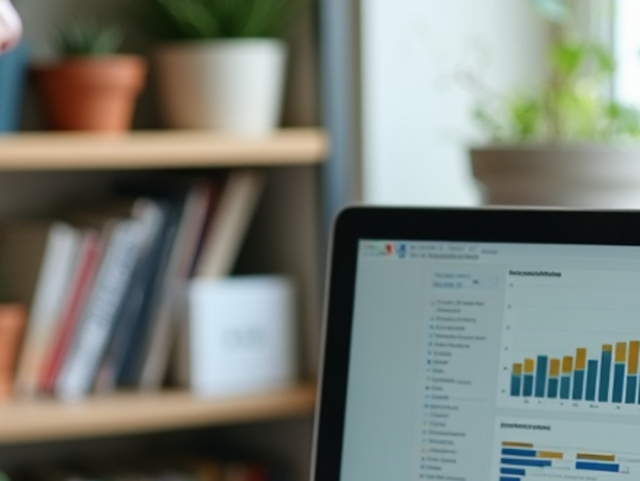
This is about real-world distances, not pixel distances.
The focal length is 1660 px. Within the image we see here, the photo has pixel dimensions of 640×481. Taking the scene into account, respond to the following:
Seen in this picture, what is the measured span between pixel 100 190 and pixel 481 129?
2.04ft

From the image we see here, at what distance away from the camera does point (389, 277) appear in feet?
3.66

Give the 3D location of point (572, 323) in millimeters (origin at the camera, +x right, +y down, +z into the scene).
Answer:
(158, 52, 1046)

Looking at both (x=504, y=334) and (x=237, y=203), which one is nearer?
(x=504, y=334)

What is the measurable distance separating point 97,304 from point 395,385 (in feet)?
4.49

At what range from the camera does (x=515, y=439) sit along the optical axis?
105 centimetres

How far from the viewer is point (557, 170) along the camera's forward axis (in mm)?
2030

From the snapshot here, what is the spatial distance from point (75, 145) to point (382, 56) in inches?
18.7

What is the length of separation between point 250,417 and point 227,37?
563mm

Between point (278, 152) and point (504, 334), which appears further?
point (278, 152)

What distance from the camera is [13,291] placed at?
8.05 feet

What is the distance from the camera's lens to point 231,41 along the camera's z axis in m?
2.44

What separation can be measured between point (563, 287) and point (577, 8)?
1503mm

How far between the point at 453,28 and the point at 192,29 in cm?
39

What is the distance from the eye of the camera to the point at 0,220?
2581 mm

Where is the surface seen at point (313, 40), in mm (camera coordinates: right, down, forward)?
(-10, -297, 2502)

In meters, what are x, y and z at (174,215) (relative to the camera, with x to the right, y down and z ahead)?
(-0.21, -0.04, 2.46)

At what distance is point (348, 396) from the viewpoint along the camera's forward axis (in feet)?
3.66

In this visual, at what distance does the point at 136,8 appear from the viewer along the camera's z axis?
2632mm

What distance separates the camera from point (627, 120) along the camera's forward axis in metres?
2.11

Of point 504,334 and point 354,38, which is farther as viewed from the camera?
point 354,38
